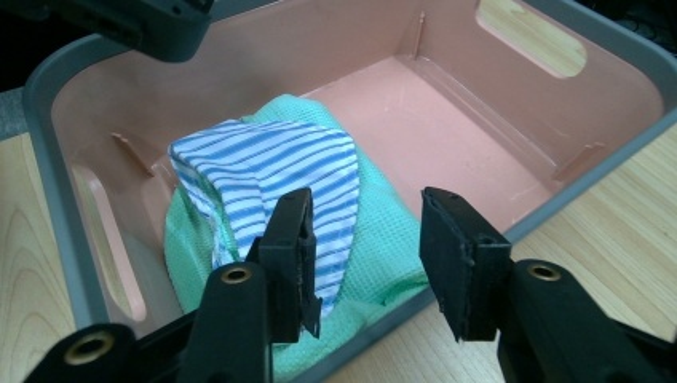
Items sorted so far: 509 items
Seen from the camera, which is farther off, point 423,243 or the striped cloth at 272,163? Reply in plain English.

Farther: the striped cloth at 272,163

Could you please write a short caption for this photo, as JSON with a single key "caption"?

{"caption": "A robot gripper above a pink bin with a grey rim, holding two folded cloths"}

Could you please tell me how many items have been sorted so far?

So far, 509 items have been sorted.

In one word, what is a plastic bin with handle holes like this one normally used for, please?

Storage

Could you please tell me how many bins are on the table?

There is one bin on the table.

